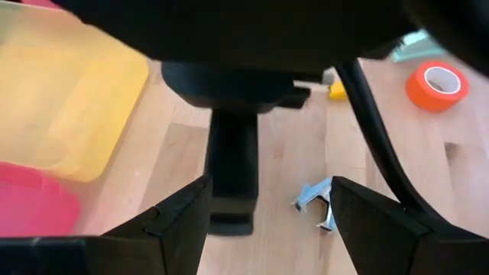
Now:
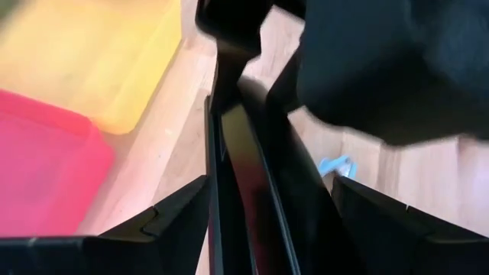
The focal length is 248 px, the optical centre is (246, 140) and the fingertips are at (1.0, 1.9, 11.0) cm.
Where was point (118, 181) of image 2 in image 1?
[86, 231]
